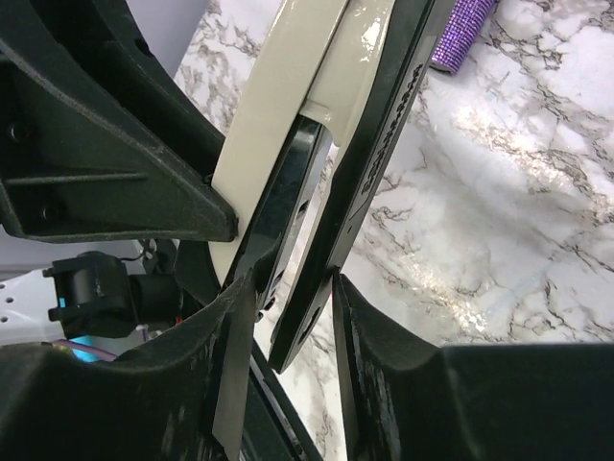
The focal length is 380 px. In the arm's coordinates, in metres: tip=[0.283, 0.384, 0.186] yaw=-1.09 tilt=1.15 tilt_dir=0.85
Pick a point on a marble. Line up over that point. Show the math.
Marble: pixel (484, 244)
Spot straight below the gripper: (294, 282)
Error right in the picture: about 0.030 m
Error up in the picture: about 0.027 m
Picture right, in the arm's axes = (cos(yaw), sin(yaw)) = (cos(-1.09), sin(-1.09)) = (0.462, -0.887)
Picture up, in the arm's axes = (-sin(yaw), cos(yaw)) = (0.887, 0.462)
Move = error right * picture right + error up * picture up = 0.030 * (0.462, -0.887) + 0.027 * (0.887, 0.462) = (0.038, -0.014) m
Target = tip + move = (0.283, 0.384) + (0.038, -0.014) = (0.321, 0.370) m
Length of the move = sqrt(0.038^2 + (-0.014)^2) = 0.040 m
Lined up to begin with (within 0.02 m)? 0.040 >= 0.02, so no
